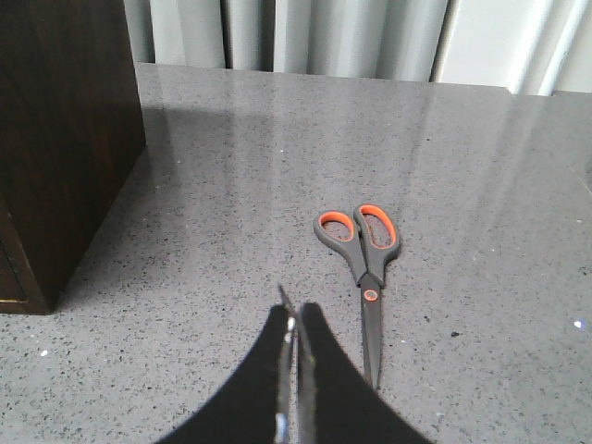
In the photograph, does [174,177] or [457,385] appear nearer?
[457,385]

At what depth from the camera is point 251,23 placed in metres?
0.677

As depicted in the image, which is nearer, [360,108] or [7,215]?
[7,215]

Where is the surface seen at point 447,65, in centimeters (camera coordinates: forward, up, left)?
(70.6, 22.8, -22.9)

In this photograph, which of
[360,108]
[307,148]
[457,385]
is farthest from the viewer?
[360,108]

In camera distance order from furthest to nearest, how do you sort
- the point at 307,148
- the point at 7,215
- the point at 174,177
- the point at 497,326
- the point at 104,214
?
the point at 307,148 > the point at 174,177 > the point at 104,214 > the point at 497,326 > the point at 7,215

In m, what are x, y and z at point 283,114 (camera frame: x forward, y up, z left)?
(0.612, 0.133, 0.021)

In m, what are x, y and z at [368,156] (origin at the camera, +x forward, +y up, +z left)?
(0.537, 0.066, -0.082)

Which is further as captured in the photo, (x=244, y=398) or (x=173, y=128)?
(x=173, y=128)

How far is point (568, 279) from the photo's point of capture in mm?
392

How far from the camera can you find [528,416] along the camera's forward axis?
0.961 feet

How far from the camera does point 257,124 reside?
1.918 ft

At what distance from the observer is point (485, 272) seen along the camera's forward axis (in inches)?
15.53

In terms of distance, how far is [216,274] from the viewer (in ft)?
1.233

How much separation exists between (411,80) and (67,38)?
535 mm

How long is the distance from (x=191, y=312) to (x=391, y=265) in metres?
0.173

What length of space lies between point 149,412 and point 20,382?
0.287 ft

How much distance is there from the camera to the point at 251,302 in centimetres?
35.4

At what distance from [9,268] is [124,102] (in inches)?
8.14

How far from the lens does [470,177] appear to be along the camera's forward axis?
51.4 centimetres

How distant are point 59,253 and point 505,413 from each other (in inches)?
12.96

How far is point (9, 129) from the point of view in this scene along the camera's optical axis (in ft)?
0.876

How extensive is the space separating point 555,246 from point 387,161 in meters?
0.195
